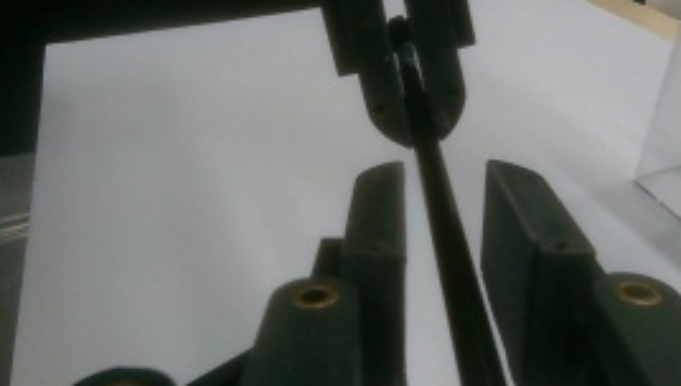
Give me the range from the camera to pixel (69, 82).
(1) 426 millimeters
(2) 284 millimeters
1
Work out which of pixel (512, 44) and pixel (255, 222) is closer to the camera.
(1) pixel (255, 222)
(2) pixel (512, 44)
1
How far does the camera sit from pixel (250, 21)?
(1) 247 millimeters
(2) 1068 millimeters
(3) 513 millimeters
3
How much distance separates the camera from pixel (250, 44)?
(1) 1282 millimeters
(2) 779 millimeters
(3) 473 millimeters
3
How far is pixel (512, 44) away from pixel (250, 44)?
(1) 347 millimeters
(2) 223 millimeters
2
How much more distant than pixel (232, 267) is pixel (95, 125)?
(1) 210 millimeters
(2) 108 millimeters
2
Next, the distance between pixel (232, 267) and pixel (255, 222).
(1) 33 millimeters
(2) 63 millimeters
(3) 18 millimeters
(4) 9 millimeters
1
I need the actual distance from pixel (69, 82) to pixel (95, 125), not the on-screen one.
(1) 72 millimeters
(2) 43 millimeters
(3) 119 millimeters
1
